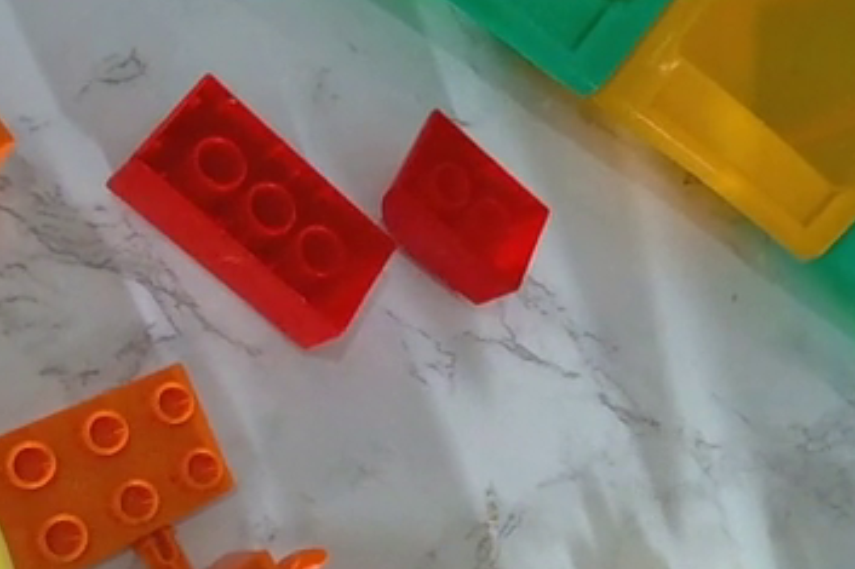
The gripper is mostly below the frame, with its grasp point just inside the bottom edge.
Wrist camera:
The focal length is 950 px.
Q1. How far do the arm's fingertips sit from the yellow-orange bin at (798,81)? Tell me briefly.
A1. Approximately 35.3 cm.

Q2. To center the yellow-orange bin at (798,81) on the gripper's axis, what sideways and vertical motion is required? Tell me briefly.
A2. Move 13.0 cm to the right and 5.6 cm down.

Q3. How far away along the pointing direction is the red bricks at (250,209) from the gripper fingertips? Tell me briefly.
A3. About 13.2 cm, forward only.

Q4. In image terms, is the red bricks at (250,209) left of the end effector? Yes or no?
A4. Yes

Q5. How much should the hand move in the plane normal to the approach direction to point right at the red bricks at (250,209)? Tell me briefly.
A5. Shift 5.6 cm to the left and 2.5 cm down.

